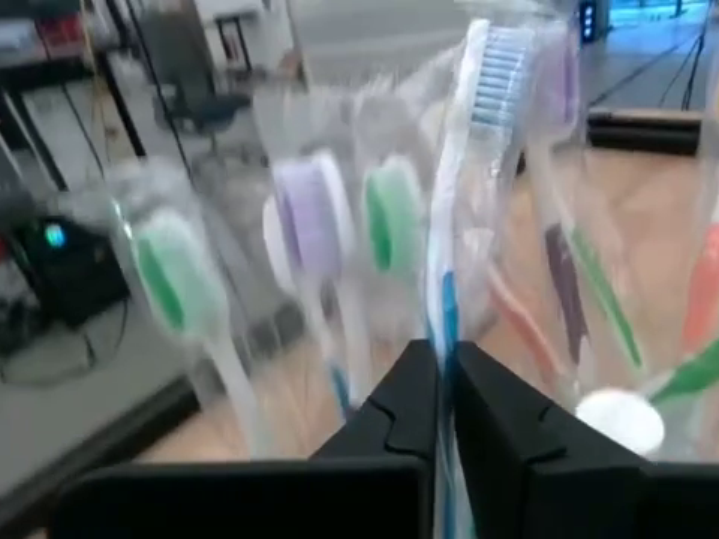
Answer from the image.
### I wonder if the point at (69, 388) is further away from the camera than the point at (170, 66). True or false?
False

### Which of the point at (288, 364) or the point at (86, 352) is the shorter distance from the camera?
The point at (288, 364)

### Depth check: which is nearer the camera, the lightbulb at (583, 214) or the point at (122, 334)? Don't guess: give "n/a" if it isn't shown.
n/a

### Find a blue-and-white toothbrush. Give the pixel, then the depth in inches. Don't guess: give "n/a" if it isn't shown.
(492, 90), 4.8 inches

